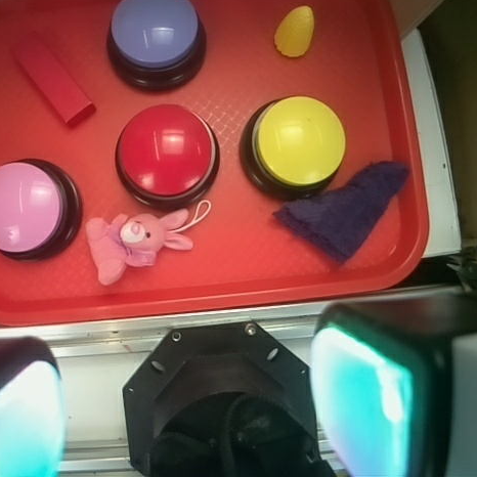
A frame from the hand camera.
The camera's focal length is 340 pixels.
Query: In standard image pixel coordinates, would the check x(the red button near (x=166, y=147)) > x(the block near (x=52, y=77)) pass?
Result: yes
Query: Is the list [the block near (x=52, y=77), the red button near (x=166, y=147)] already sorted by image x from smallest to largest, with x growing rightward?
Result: yes
